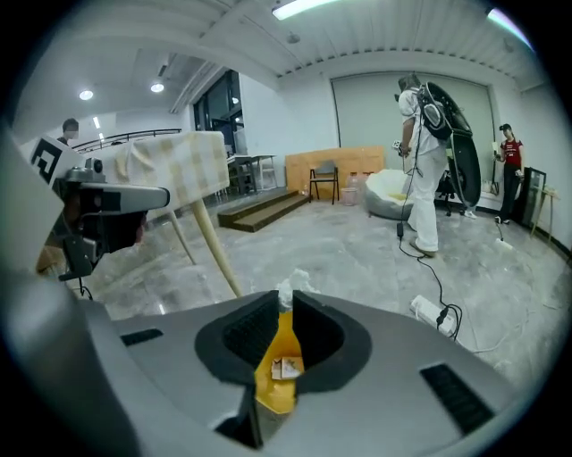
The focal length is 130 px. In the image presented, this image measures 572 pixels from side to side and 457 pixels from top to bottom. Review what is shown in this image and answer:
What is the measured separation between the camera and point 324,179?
2.140 metres

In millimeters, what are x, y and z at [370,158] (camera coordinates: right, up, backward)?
(1520, 1167, -1999)

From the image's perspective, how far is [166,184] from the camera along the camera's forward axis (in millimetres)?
262

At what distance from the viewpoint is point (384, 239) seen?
97.5 cm

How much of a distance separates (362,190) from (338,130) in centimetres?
135.1

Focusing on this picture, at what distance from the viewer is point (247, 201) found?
2151 mm

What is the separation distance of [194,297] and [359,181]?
2555 millimetres

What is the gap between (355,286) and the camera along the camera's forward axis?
613 mm

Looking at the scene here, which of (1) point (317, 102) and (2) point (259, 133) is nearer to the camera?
(1) point (317, 102)

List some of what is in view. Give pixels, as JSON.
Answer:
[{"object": "tissue", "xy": [292, 284]}]

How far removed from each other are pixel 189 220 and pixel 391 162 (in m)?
3.393

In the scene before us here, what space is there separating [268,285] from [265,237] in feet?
2.092

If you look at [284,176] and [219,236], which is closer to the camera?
[219,236]

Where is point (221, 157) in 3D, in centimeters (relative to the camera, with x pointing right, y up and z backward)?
(-19.7, 20.9, -37.3)

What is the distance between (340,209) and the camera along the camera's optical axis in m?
1.903

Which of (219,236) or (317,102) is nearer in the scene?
(219,236)

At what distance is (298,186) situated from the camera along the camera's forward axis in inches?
113.92

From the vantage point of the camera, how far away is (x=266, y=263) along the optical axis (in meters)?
0.905
